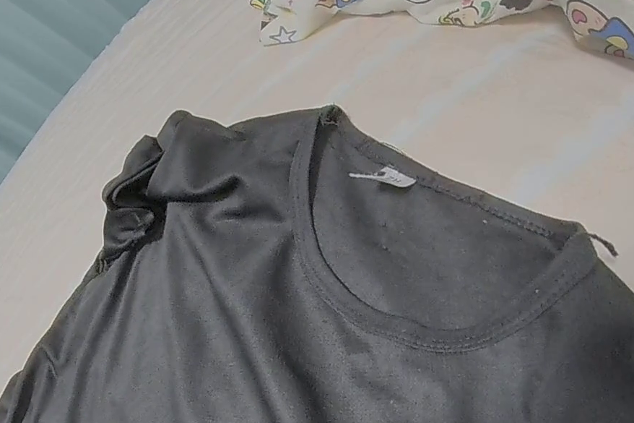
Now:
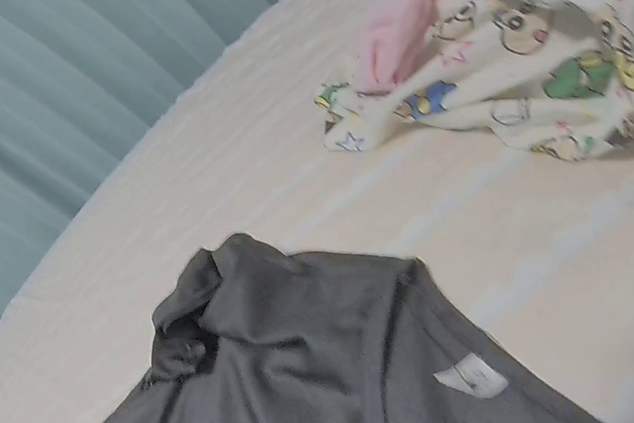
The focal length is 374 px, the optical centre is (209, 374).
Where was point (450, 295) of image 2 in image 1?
[366, 130]
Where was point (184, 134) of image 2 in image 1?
[130, 56]
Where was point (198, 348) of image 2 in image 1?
[147, 217]
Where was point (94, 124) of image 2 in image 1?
[39, 60]
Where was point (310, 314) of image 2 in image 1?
[245, 164]
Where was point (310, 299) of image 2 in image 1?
[245, 155]
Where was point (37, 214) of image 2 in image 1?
out of view
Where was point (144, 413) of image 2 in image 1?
[98, 290]
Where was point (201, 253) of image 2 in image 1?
[145, 139]
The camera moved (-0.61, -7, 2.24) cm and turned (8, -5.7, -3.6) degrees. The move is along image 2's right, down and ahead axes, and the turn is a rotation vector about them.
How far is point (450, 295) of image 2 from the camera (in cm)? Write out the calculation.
Same point in image 1: (366, 130)
Lens distortion: too large to triangulate
Depth by eye ≈ 17.7 cm
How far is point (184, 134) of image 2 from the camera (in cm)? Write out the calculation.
Same point in image 1: (130, 56)
Lens distortion: too large to triangulate
Depth by eye ≈ 67.6 cm
